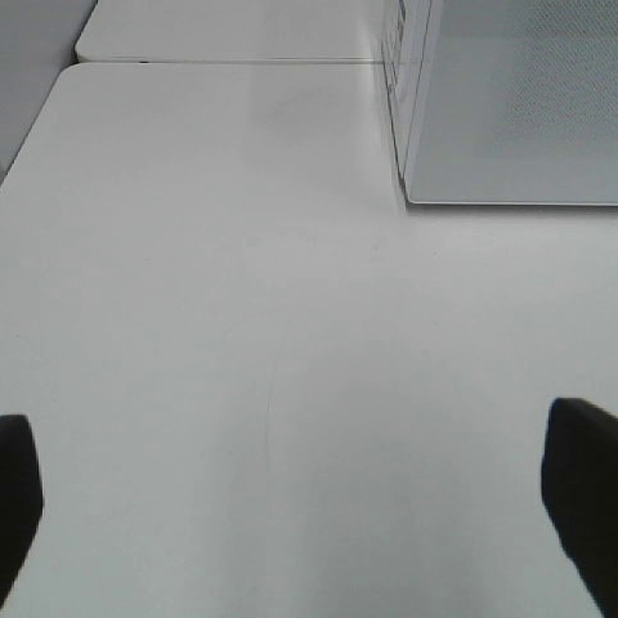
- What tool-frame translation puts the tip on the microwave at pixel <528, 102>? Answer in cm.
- right 17.8 centimeters, up 3.0 centimeters, forward 36.5 centimeters
